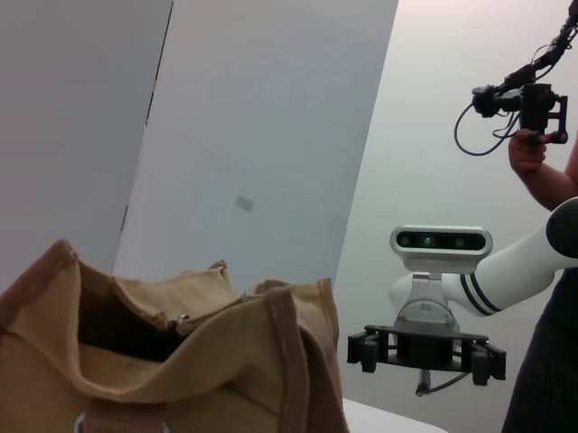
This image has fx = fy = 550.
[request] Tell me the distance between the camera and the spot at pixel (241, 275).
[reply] ~104.1 centimeters
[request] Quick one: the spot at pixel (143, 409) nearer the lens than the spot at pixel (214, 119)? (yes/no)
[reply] yes
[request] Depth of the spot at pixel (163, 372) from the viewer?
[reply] ~21.3 centimeters
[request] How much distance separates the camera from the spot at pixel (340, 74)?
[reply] ~107.0 centimeters
